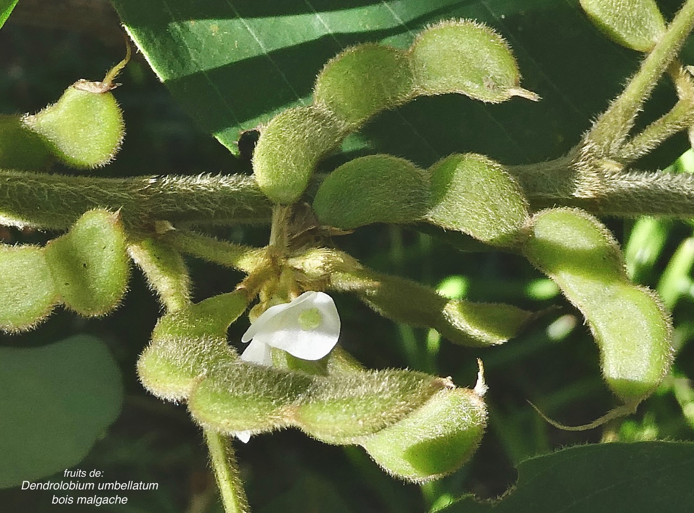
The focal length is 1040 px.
How far away does the green seed pod located at 604,299 sit from the point where this was shot?
Answer: 98 millimeters
How far apart, point to point, are the hairy seed pod located at 308,399 and the white flower located at 294,332?
Answer: 9 millimeters
How far is the hairy stem located at 217,250 from where the picture was taken?
Answer: 100 millimeters
